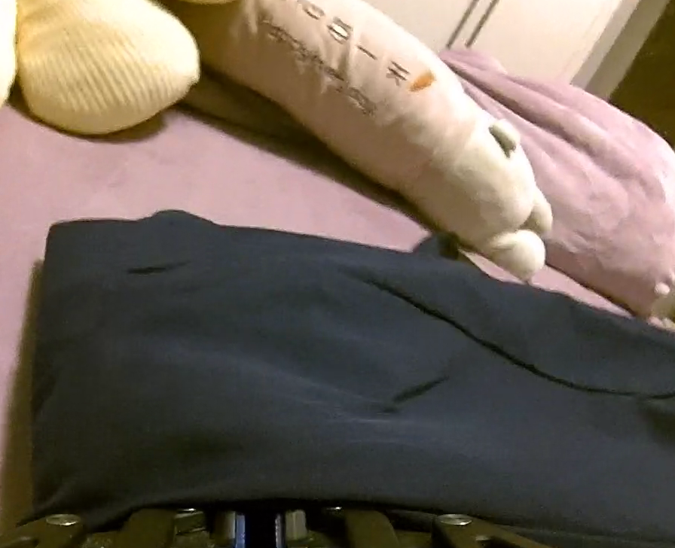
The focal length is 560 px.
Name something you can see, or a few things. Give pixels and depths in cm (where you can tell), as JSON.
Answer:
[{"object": "dark navy garment", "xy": [326, 373]}, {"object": "long pink plush pillow", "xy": [371, 102], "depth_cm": 51.1}]

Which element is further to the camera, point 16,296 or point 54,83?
point 54,83

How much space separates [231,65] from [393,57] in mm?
152

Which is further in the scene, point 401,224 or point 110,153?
point 401,224

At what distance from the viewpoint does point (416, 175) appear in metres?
0.55

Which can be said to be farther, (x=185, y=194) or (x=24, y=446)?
(x=185, y=194)

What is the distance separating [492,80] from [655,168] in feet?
0.91

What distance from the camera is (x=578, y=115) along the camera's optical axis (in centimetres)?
72.8

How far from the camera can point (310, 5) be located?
0.48 metres

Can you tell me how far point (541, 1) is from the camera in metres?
1.75

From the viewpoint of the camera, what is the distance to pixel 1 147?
0.33m

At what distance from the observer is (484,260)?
0.57 metres

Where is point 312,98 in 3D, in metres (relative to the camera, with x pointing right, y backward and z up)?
(-0.020, -0.515, 0.165)

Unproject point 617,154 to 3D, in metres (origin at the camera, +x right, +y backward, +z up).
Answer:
(0.399, -0.719, 0.176)

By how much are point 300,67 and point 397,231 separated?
6.92 inches

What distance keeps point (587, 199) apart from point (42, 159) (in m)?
0.64

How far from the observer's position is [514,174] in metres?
0.56

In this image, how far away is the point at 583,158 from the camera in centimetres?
71.0
